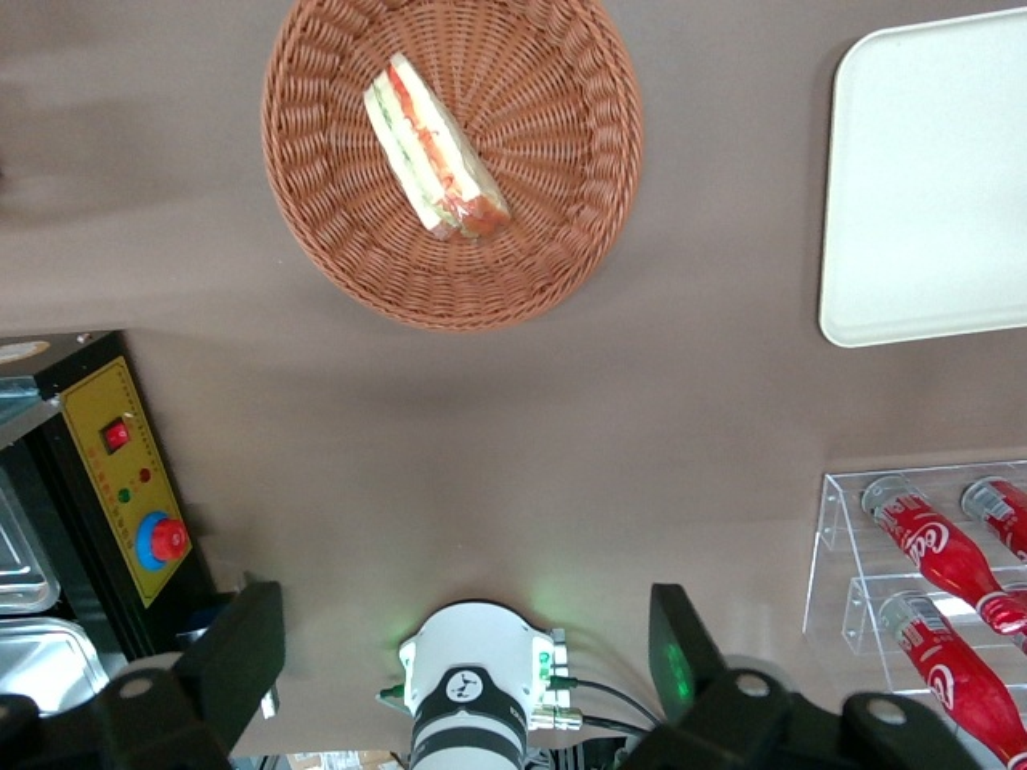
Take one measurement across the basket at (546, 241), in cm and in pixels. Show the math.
Physical size ≈ 29.2 cm
Opposite edges: (267, 166), (641, 166)
Size in the image = 641 - 267 = 374 px
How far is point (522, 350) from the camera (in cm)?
60.5
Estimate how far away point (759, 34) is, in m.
0.49
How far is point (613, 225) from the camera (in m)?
0.50
